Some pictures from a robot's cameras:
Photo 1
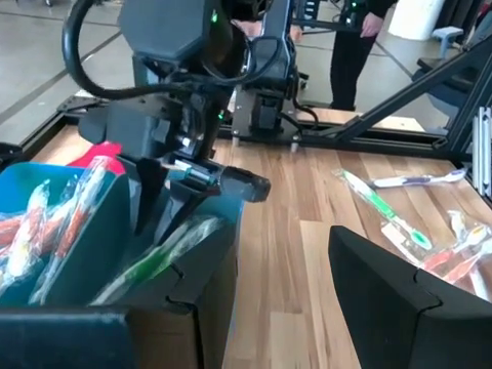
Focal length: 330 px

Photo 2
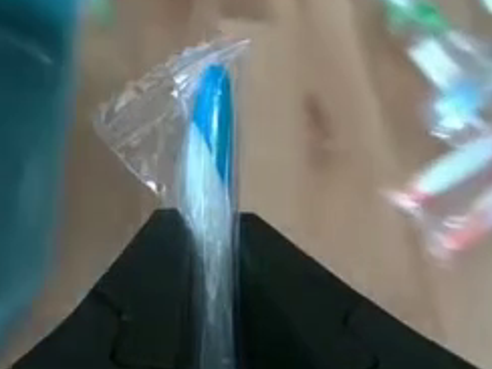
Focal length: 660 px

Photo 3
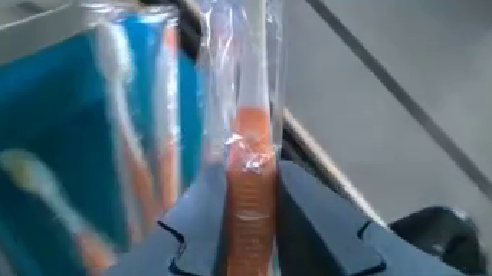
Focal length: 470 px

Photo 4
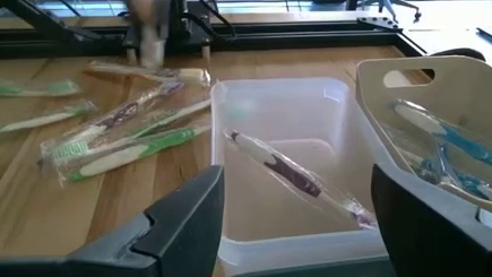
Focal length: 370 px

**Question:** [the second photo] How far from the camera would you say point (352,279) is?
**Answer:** About 342 millimeters.

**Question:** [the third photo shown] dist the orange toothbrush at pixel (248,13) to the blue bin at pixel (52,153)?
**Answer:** About 199 millimeters.

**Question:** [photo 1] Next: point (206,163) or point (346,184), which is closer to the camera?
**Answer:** Point (206,163).

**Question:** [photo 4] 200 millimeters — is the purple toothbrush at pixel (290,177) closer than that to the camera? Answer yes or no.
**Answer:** No.

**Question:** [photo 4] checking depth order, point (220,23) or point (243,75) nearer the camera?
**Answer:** Point (243,75).

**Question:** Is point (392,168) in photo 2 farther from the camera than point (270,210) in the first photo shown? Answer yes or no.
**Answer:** No.

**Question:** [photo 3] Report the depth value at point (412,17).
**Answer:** About 2079 millimeters.

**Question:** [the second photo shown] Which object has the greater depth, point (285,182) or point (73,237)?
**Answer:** Point (285,182).

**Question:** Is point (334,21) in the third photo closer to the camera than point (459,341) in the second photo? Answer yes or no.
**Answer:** No.

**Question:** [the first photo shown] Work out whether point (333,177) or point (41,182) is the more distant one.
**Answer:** Point (333,177).

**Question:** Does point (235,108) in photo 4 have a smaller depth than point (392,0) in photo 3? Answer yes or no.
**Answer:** Yes.

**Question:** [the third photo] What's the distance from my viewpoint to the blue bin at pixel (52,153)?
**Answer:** About 260 millimeters.

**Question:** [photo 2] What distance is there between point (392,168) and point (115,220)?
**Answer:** About 162 millimeters.

